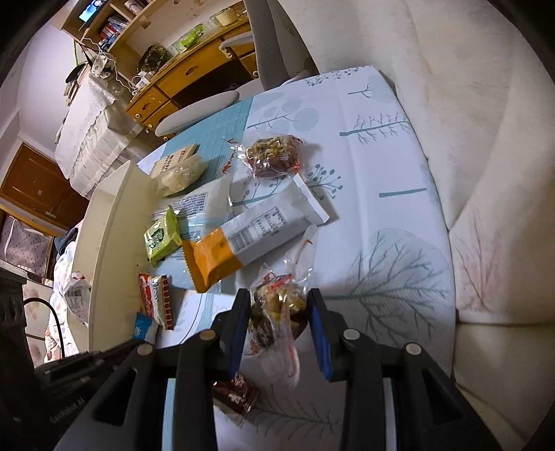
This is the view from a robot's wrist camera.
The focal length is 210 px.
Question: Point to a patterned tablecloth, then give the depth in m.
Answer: (382, 173), 0.167 m

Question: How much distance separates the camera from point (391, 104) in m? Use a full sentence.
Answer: The depth of point (391, 104) is 0.182 m.

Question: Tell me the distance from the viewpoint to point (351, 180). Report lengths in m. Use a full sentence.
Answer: The z-distance from the camera to point (351, 180) is 0.179 m.

